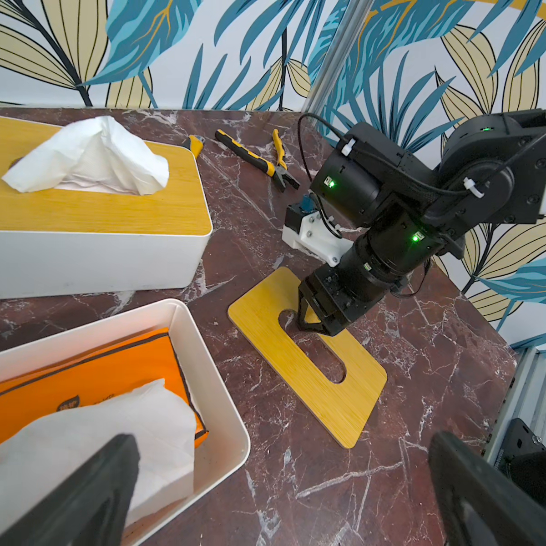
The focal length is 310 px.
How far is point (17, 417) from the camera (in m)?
0.184
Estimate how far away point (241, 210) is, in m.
0.487
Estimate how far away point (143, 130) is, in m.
0.491
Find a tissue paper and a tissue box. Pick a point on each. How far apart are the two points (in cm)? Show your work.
Tissue paper: at (93, 156), depth ≈ 24.8 cm
Tissue box: at (12, 243), depth ≈ 23.3 cm
Offset across the image ≈ 8.6 cm
Depth offset = 24.8 - 23.3 = 1.5 cm
Total distance = sqrt(offset across the image^2 + depth offset^2) = sqrt(8.6^2 + 1.5^2) = 8.7 cm
